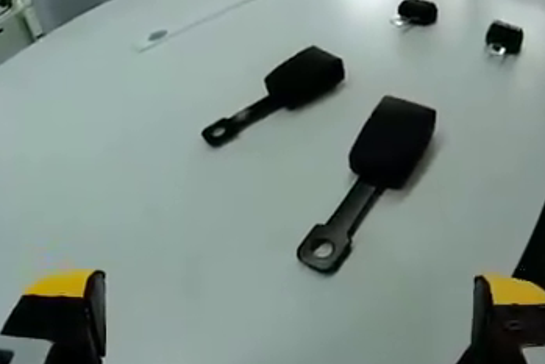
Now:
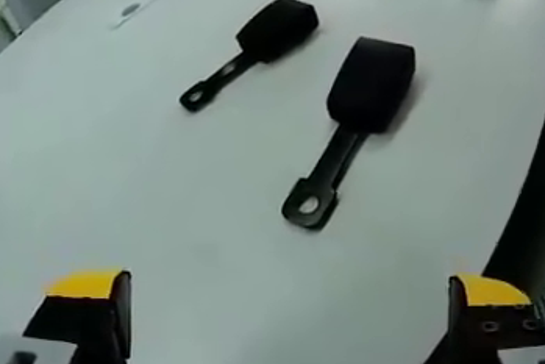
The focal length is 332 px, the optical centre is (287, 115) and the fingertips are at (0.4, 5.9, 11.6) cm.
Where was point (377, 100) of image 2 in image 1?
[397, 158]
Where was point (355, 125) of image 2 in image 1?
[374, 179]
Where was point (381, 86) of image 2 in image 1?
[402, 146]
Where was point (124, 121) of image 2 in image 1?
[141, 145]
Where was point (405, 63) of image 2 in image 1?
[425, 124]
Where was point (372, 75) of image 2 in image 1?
[394, 134]
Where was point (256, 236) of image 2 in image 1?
[266, 275]
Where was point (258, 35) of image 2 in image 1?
[285, 81]
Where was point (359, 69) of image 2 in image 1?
[382, 127]
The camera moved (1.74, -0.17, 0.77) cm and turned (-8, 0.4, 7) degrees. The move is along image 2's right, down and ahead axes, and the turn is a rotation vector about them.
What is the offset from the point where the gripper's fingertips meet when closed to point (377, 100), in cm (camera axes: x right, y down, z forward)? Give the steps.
In image 1: (397, 158)
Lens distortion: too large to triangulate
Depth by eye ≈ 22.6 cm
Right of the camera ≈ 6.3 cm
Down from the camera ≈ -1.1 cm
From the fingertips = (right, down, depth) − fingertips = (6.3, -1.1, 22.6) − (0.4, 5.9, 11.6) = (5.9, -7.0, 11.0) cm
Would closing now pinch that exact spot? no
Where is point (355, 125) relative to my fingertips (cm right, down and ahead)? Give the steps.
In image 1: (374, 179)
Lens distortion: too large to triangulate
Depth by eye ≈ 22.8 cm
Right of the camera = (x − centre x) × depth / focal length = (355 − 287) × 22.8 / 332 = 4.7 cm
Down from the camera = (y − centre y) × depth / focal length = (125 − 115) × 22.8 / 332 = 0.7 cm
From the fingertips = (right, down, depth) − fingertips = (4.7, 0.7, 22.8) − (0.4, 5.9, 11.6) = (4.3, -5.2, 11.2) cm
Would closing now pinch that exact spot? no
